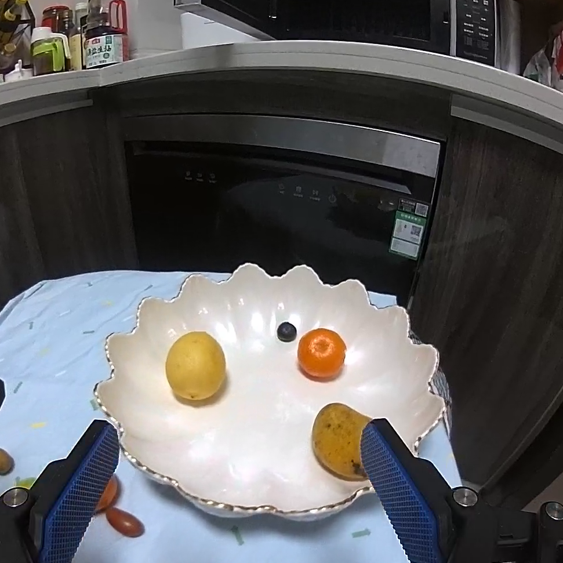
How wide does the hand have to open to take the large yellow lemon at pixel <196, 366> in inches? 2.1 in
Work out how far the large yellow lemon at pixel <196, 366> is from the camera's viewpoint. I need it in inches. 12.1 in
